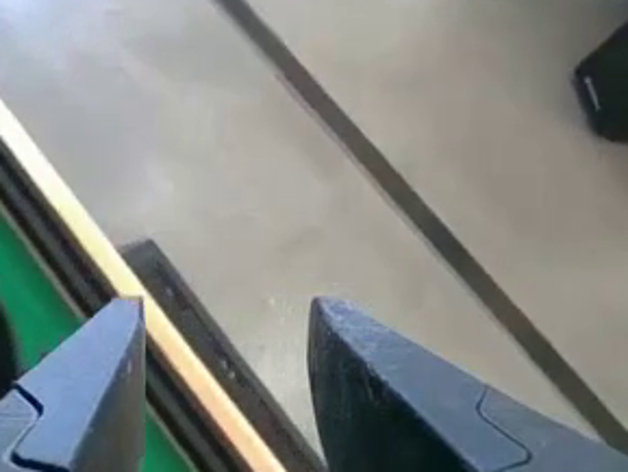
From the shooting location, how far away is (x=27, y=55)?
4.831 feet

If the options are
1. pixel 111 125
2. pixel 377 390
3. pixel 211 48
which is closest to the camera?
pixel 377 390

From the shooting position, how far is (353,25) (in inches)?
78.74

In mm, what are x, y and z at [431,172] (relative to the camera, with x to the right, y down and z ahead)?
(278, -157, 1835)

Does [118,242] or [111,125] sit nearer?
[118,242]

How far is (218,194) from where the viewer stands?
1.52 meters

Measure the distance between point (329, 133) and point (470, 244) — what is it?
42.3cm

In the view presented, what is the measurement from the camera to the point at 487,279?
1.74 metres

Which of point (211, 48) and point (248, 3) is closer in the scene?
point (211, 48)

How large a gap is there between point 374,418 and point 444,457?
16 millimetres

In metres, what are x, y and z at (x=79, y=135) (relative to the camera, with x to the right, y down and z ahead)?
(-0.493, -0.211, 1.429)

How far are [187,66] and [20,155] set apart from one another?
127.9 cm

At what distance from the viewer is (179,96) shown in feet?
5.26

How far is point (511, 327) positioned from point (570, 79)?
3.083 ft

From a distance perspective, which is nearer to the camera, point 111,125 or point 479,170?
point 111,125

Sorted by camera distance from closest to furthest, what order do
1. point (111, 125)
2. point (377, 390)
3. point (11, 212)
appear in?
point (377, 390)
point (11, 212)
point (111, 125)

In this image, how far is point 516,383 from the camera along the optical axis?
1.62 metres

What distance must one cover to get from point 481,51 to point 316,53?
560mm

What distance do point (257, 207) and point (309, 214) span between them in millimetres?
126

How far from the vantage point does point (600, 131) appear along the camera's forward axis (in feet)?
7.10

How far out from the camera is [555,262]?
1.87 m

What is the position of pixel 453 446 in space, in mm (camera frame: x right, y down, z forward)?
(12, 19, 68)

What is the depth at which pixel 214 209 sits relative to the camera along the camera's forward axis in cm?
149.2
